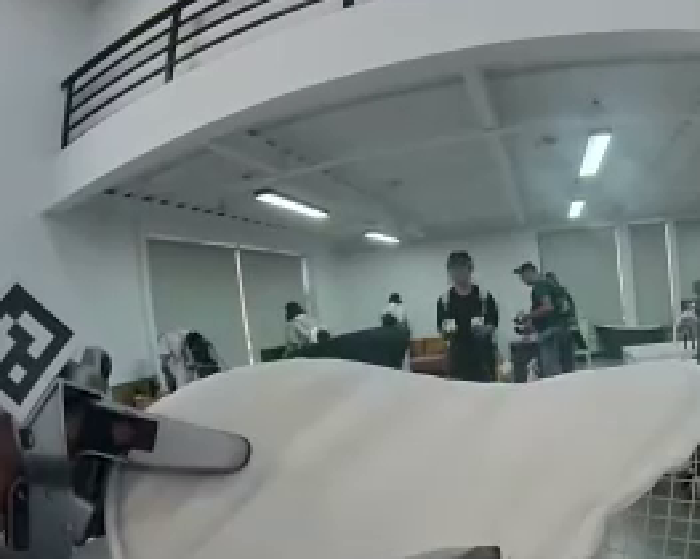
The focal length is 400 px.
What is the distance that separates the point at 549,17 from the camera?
1.787 metres

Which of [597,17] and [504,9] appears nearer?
[597,17]

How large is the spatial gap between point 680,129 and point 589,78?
1507 millimetres

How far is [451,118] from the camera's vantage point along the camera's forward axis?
3382 mm

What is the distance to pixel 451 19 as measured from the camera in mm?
2028

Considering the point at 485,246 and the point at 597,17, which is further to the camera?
the point at 485,246

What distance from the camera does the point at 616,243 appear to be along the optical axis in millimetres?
5126

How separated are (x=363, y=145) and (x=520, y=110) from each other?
1.496m

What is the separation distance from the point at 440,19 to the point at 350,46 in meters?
0.525

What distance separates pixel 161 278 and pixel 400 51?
3.980 metres

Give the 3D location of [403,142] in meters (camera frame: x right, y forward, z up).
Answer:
(0.448, 3.866, 1.300)

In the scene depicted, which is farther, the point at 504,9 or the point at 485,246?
the point at 485,246

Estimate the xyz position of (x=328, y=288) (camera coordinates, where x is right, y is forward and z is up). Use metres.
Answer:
(-0.320, 6.352, -0.136)

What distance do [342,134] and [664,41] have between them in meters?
2.656

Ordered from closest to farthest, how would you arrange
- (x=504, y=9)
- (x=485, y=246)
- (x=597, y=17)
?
(x=597, y=17) < (x=504, y=9) < (x=485, y=246)

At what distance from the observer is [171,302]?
16.859 ft

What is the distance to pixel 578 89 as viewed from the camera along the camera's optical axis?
2706 millimetres

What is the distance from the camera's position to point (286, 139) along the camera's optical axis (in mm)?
3755

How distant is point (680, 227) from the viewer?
181.02 inches

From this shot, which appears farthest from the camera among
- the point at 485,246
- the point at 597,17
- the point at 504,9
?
the point at 485,246

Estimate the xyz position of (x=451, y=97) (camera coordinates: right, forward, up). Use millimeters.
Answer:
(691, 3028, 1425)

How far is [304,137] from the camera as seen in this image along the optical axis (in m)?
3.725

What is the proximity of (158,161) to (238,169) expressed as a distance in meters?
1.077
